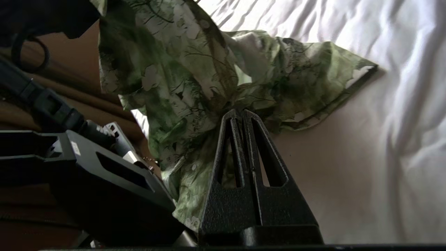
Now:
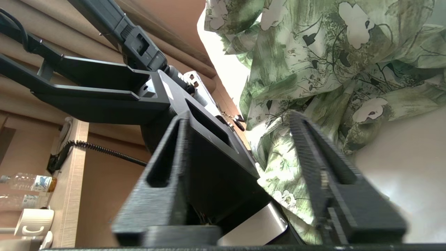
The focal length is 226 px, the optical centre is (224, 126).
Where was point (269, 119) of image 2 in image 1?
[176, 158]
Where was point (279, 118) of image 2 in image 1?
[183, 157]
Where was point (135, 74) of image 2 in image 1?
[41, 137]
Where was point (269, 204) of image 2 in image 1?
[184, 232]
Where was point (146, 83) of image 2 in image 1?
[53, 144]
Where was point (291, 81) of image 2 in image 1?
[184, 125]
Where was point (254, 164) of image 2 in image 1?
[171, 200]
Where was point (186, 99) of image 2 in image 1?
[97, 153]
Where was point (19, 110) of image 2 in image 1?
out of view
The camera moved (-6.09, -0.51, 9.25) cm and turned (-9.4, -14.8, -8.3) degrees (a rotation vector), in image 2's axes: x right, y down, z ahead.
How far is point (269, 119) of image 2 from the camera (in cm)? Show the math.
Match in image 1: (176, 158)
Lens distortion: small
Corrected for the turn = (176, 158) rotated by (9.4, 14.8, 8.3) degrees = (234, 117)
Disparity in x = 234 − 269 = -35 px
Pixels from centre = 234 − 224 = 10 px
Depth = (focal length × move right − pixels from centre × move ahead) / disparity = (226 × (-6.09) − 10 × 9.25) / (-35) = (-1376.34 − 92.5) / (-35) = -1468.84 / (-35) = 42.0 cm
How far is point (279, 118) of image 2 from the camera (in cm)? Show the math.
Match in image 1: (183, 157)
Lens distortion: small
Corrected for the turn = (183, 157) rotated by (9.4, 14.8, 8.3) degrees = (241, 118)
Disparity in x = 241 − 279 = -38 px
Pixels from centre = 241 − 224 = 17 px
Depth = (focal length × move right − pixels from centre × move ahead) / disparity = (226 × (-6.09) − 17 × 9.25) / (-38) = (-1376.34 − 157.25) / (-38) = -1533.59 / (-38) = 40.4 cm
